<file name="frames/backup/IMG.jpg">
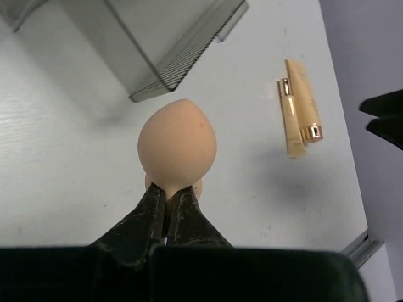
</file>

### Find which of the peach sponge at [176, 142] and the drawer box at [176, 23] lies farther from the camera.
Depth comparison of the peach sponge at [176, 142] and the drawer box at [176, 23]: the farther is the drawer box.

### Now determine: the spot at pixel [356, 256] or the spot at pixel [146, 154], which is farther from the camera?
In terms of distance to the camera, between the spot at pixel [356, 256] and the spot at pixel [146, 154] the larger belongs to the spot at pixel [356, 256].

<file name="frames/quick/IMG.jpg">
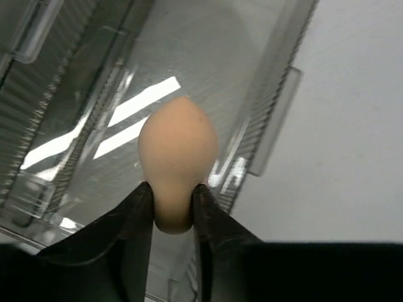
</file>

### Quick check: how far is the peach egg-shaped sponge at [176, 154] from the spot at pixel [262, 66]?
The 3D distance between the peach egg-shaped sponge at [176, 154] and the spot at pixel [262, 66] comes to 20.4 centimeters.

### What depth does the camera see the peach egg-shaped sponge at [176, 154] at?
The camera sees the peach egg-shaped sponge at [176, 154] at a depth of 12.5 centimeters.

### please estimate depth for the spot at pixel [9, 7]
From the viewpoint of this photo, the spot at pixel [9, 7] is 13.4 centimeters away.

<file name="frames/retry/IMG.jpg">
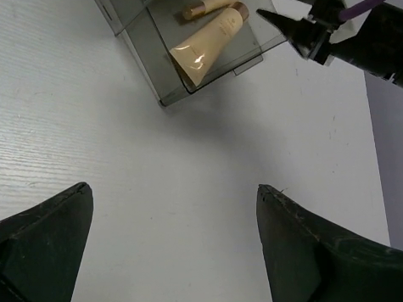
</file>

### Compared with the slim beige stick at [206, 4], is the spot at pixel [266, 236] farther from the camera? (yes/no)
No.

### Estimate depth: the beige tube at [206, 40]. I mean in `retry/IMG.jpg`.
The beige tube at [206, 40] sits 41.7 centimeters from the camera.

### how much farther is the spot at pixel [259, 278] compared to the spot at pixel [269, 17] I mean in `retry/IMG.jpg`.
The spot at pixel [259, 278] sits deeper in the scene than the spot at pixel [269, 17], by 7.6 centimeters.

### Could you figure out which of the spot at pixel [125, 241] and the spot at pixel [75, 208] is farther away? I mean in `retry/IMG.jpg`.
Depth comparison of the spot at pixel [125, 241] and the spot at pixel [75, 208]: the farther is the spot at pixel [125, 241].

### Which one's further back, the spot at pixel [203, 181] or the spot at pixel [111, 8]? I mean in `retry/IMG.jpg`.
Between the spot at pixel [203, 181] and the spot at pixel [111, 8], the more distant from the lens is the spot at pixel [203, 181].

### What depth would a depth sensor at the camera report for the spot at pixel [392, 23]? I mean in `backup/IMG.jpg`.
The photo places the spot at pixel [392, 23] at a depth of 67.0 centimeters.

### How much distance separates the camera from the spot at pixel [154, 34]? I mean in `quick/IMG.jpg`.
As far as I can tell, the spot at pixel [154, 34] is 29.4 centimeters from the camera.

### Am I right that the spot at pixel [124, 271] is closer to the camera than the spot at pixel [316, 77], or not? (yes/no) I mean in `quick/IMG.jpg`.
Yes.

